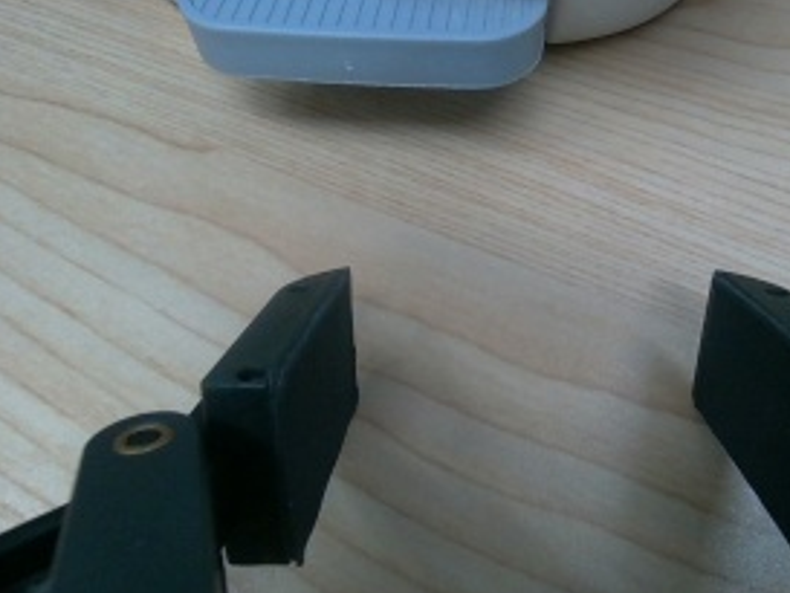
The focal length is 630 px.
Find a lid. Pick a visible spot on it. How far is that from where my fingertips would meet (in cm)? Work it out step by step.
Where the fingertips would meet: at (514, 340), depth ≈ 11.2 cm
Lid: at (400, 18), depth ≈ 10.8 cm
Forward = object depth - fingertip depth = 10.8 - 11.2 = -0.4 cm
Right of the fingertips ≈ -2.0 cm
Down from the fingertips ≈ -5.6 cm
Total distance = sqrt(forward^2 + right^2 + down^2) = sqrt((-0.4)^2 + (-2.0)^2 + (-5.6)^2) = 6.0 cm
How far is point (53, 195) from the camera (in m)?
0.131
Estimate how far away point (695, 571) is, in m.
0.096
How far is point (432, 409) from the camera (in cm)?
10.9
